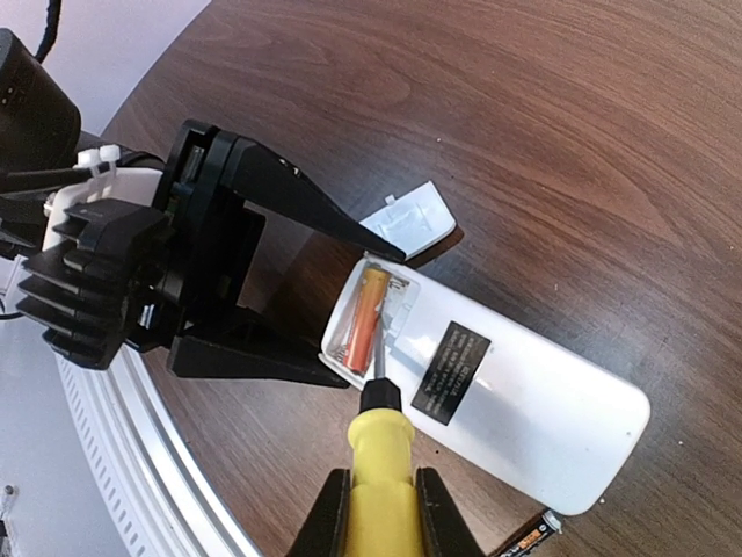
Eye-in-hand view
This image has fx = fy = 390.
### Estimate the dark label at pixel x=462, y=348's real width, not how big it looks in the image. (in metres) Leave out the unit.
0.016

